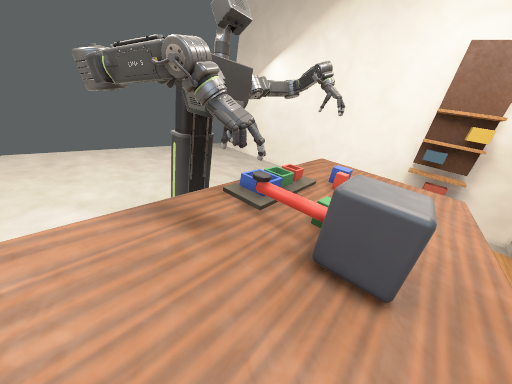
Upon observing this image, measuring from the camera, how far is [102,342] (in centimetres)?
25.5

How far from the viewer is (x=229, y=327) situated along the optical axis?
0.975 feet

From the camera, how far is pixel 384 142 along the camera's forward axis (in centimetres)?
300.8

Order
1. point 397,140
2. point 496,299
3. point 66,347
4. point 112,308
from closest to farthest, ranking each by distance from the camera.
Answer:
point 66,347
point 112,308
point 496,299
point 397,140

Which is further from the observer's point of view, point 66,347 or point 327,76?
point 327,76

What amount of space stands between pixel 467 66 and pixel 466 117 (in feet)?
1.750

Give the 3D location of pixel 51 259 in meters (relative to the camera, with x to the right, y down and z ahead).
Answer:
(-0.338, 0.112, 0.350)

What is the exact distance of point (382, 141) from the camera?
3.021 metres

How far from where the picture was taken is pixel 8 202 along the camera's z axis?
172.2 cm

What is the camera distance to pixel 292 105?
146.62 inches

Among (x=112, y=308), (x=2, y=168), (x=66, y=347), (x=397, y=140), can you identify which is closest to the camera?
(x=66, y=347)

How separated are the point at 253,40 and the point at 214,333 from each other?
470.1 centimetres

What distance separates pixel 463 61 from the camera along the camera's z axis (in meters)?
2.294

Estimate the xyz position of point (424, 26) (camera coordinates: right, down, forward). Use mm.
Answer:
(2001, -1965, 2509)

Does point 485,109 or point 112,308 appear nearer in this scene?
point 112,308

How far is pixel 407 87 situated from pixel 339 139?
1.031 meters

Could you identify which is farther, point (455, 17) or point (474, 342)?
point (455, 17)

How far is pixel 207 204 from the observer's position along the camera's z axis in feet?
1.994

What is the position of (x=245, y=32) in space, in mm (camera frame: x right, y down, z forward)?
(-198, -3000, 3974)

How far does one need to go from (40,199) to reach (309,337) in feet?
8.132

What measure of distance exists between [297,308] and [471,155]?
322.2cm

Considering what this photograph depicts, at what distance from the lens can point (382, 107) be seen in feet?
9.622

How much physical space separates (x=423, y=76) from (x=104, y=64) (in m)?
3.427
